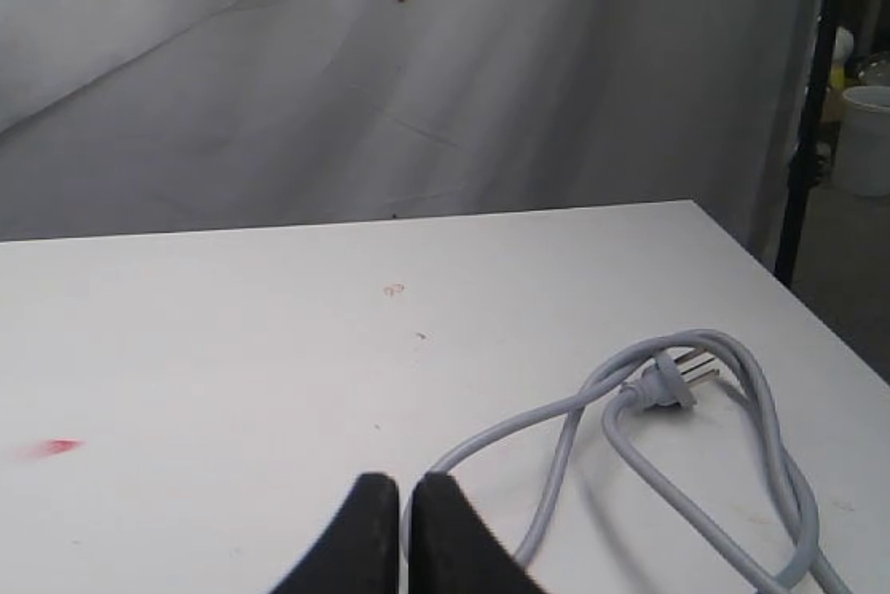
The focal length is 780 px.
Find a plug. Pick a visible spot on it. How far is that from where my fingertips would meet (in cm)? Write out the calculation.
Where the fingertips would meet: pixel (404, 568), depth ≈ 12.0 cm
Plug: pixel (667, 384), depth ≈ 41.8 cm
Forward = object depth - fingertip depth = 41.8 - 12.0 = 29.8 cm
Right of the fingertips ≈ 14.3 cm
Down from the fingertips ≈ -1.4 cm
Straight-line distance = sqrt(forward^2 + right^2 + down^2) = sqrt(29.8^2 + 14.3^2 + (-1.4)^2) = 33.1 cm
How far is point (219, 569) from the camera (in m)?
0.356
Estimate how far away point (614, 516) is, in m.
0.375
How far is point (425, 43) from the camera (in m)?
0.880
